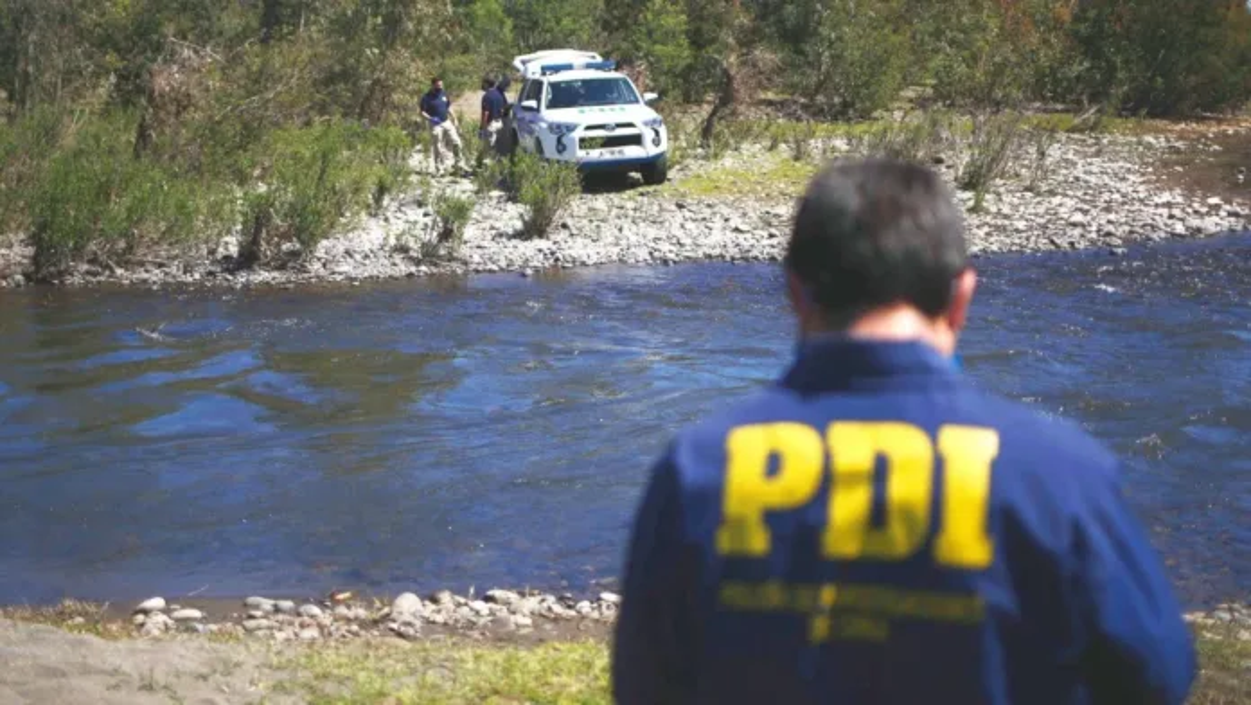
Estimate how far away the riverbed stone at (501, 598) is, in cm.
814.8
